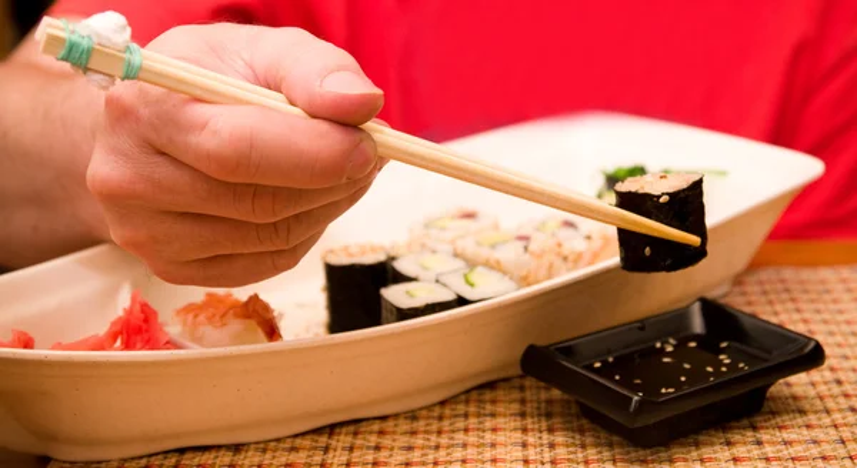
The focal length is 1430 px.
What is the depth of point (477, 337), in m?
0.45
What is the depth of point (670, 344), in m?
0.46
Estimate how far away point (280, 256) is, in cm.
42.6
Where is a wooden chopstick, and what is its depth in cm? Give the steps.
Location: (379, 131)
Edges: (36, 34), (699, 240)
Size in the image = √((699 - 36)² + (240 - 34)²) = 694 px
Real size ≈ 18.1 cm
Depth = focal length · real size / size in the image = 1430 · 18.1 / 694 = 37.3 cm
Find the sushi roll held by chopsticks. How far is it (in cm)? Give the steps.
Location: (666, 210)
Edges: (654, 271), (670, 173)
Size in the image = √((670 - 654)² + (271 - 173)²) = 99 px
Real size ≈ 3.1 cm
Depth = focal length · real size / size in the image = 1430 · 3.1 / 99 = 44.8 cm
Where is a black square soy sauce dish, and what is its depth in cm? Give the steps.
Location: (674, 370)
Edges: (526, 373), (823, 353)
Size in the image = √((823 - 526)² + (373 - 353)²) = 298 px
Real size ≈ 9.1 cm
Depth = focal length · real size / size in the image = 1430 · 9.1 / 298 = 43.7 cm
